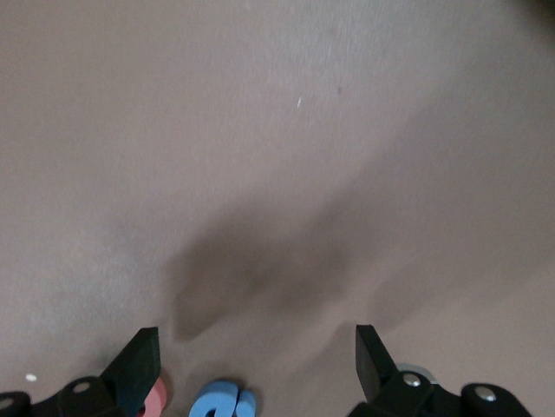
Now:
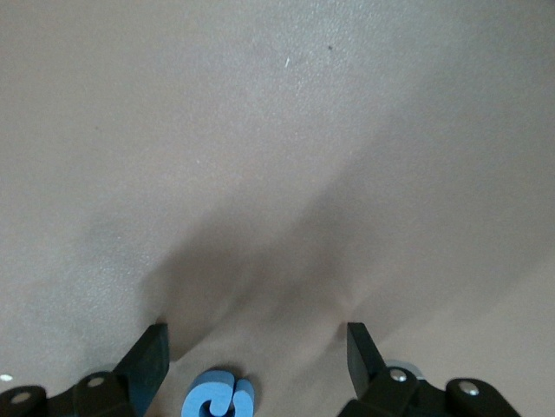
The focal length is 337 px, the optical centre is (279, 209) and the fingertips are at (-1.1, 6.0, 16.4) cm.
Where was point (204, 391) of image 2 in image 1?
[209, 401]
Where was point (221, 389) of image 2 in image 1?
[225, 399]
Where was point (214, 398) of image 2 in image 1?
[219, 407]
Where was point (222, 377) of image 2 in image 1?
[227, 388]
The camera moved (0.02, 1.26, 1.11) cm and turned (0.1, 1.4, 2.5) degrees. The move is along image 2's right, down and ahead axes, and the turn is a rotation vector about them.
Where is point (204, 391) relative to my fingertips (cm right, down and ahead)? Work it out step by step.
In image 1: (209, 401)
Lens distortion: small
Corrected for the turn = (209, 401) rotated by (-0.1, -1.4, -2.5) degrees = (209, 406)
Shift in y = 406 − 391 = 15 px
Pixels from centre = 406 − 209 = 197 px
Depth = (focal length × move down − pixels from centre × move ahead) / shift = (337 × 1.26 − 197 × 1.11) / 15 = (424.62 − 218.67) / 15 = 205.95 / 15 = 13.7 cm
Right of the camera = (x − centre x) × depth / focal length = (204 − 279) × 13.7 / 337 = -3.0 cm
Down from the camera = (y − centre y) × depth / focal length = (391 − 209) × 13.7 / 337 = 7.4 cm
From the fingertips = (right, down, depth) − fingertips = (-3.0, 7.4, 13.7) − (-1.1, 6.0, 16.4) = (-1.9, 1.4, -2.7) cm
Would the fingertips close on that exact spot? maybe
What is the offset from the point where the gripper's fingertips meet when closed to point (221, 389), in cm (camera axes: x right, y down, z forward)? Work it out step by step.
In image 1: (225, 399)
Lens distortion: small
Corrected for the turn = (225, 399) rotated by (-0.1, -1.4, -2.5) degrees = (225, 403)
Shift in y = 403 − 389 = 14 px
Pixels from centre = 403 − 209 = 194 px
Depth = (focal length × move down − pixels from centre × move ahead) / shift = (337 × 1.26 − 194 × 1.11) / 14 = (424.62 − 215.34) / 14 = 209.28 / 14 = 14.9 cm
Right of the camera = (x − centre x) × depth / focal length = (221 − 279) × 14.9 / 337 = -2.6 cm
Down from the camera = (y − centre y) × depth / focal length = (389 − 209) × 14.9 / 337 = 8.0 cm
From the fingertips = (right, down, depth) − fingertips = (-2.6, 8.0, 14.9) − (-1.1, 6.0, 16.4) = (-1.5, 2.0, -1.5) cm
Would the fingertips close on that exact spot? no
